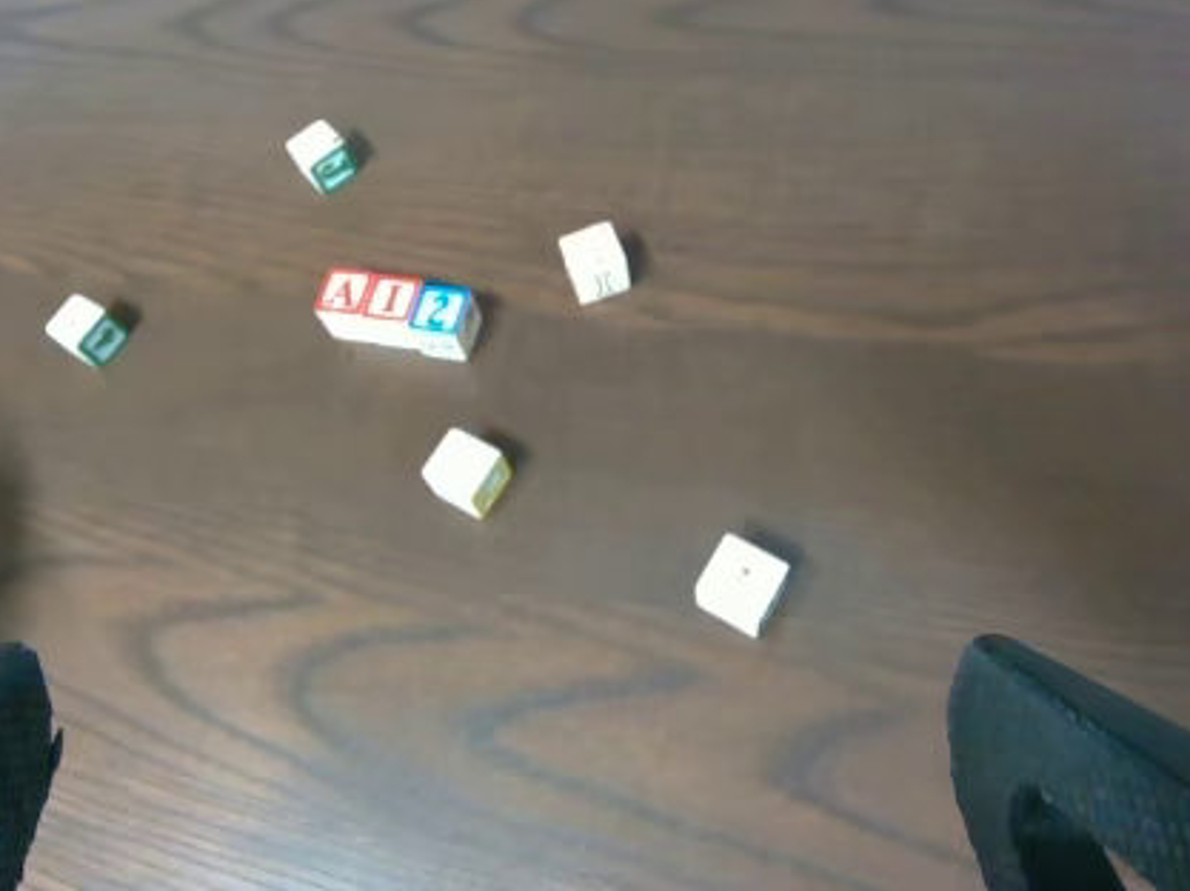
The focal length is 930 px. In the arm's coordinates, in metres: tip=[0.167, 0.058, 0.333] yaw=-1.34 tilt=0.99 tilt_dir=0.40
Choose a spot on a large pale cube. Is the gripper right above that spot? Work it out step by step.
Large pale cube: pixel (592, 247)
Where the gripper would land: (691, 872)
Gap right in the image ≈ -0.020 m
Gap up in the image ≈ 0.305 m
Image right, in the arm's axes = (cos(yaw), sin(yaw)) = (cos(-1.34), sin(-1.34)) = (0.229, -0.973)
Image up, in the arm's axes = (-sin(yaw), cos(yaw)) = (0.973, 0.229)
Move = gap right * image right + gap up * image up = -0.020 * (0.229, -0.973) + 0.305 * (0.973, 0.229) = (0.292, 0.089) m
New position = tip + move = (0.167, 0.058) + (0.292, 0.089) = (0.459, 0.147) m
Length of the move = sqrt(0.292^2 + 0.089^2) = 0.305 m
Lined up (within 0.02 m)? 0.305 >= 0.02, so no
